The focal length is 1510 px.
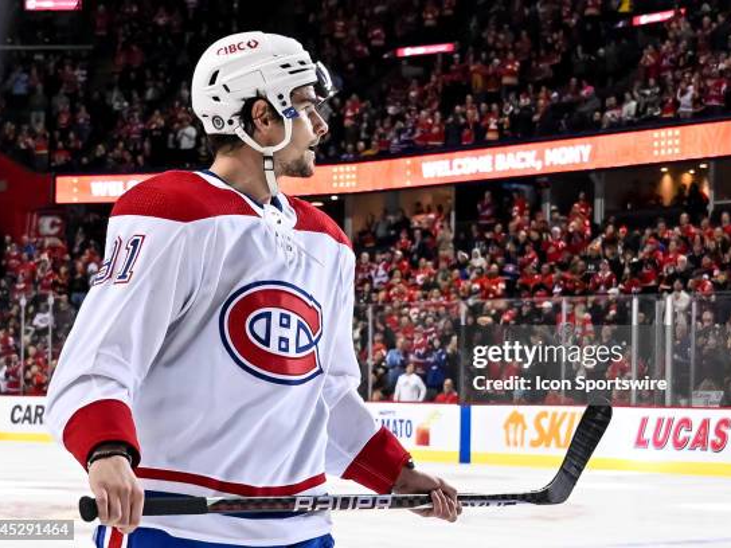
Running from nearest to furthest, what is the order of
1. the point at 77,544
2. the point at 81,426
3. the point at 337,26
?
the point at 81,426
the point at 77,544
the point at 337,26

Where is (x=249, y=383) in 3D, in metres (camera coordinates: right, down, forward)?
(-0.19, 0.18, 2.45)

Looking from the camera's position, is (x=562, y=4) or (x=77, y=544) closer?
(x=77, y=544)

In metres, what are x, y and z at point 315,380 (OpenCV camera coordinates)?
(-0.09, 0.18, 2.57)

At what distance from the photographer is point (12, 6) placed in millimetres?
31650

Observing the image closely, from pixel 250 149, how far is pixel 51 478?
10.5 m

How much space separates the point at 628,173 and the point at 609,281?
603cm

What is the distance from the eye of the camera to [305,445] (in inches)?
102

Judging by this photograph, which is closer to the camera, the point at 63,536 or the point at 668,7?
the point at 63,536

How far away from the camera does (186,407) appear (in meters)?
2.43

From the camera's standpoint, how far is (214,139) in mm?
2634

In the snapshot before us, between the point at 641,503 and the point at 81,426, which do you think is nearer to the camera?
the point at 81,426

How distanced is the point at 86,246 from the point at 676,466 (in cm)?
1513

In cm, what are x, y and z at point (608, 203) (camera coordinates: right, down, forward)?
(390, -113, 2414)

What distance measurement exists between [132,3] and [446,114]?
9808 millimetres

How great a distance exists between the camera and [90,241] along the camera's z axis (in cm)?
2739

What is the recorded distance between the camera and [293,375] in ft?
8.22

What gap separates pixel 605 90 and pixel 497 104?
7.09 feet

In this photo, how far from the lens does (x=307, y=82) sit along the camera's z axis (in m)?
2.65

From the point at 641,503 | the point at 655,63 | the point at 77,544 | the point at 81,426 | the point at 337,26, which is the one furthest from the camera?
the point at 337,26

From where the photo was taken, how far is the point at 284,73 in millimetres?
2617

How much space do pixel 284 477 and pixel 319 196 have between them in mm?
25616

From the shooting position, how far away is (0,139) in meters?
30.2
